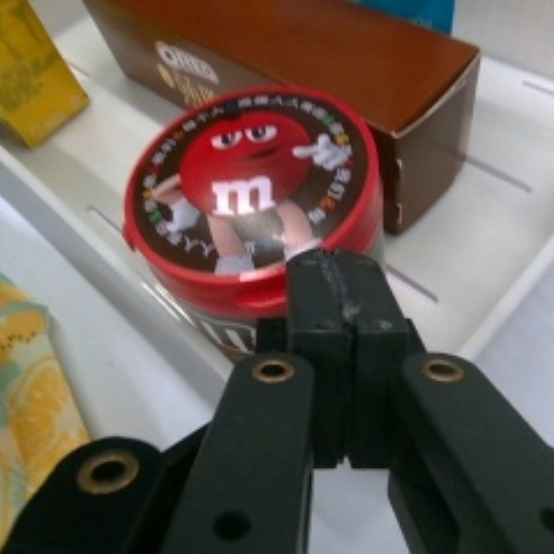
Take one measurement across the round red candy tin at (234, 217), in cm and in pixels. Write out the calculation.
Physical size ≈ 5.9 cm
Endpoints: (157, 279), (358, 121)
Size in pixels = √((358 − 157)² + (279 − 121)²) = 256 px
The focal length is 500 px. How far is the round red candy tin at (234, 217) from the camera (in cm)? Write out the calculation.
Depth = focal length × physical size ÷ size in pixels = 500 × 5.9 ÷ 256 = 11.5 cm
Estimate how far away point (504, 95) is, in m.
0.227
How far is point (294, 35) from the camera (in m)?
0.183
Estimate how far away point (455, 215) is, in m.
0.197
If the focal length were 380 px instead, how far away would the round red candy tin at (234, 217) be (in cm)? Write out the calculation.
Depth = focal length × physical size ÷ size in pixels = 380 × 5.9 ÷ 256 = 8.8 cm
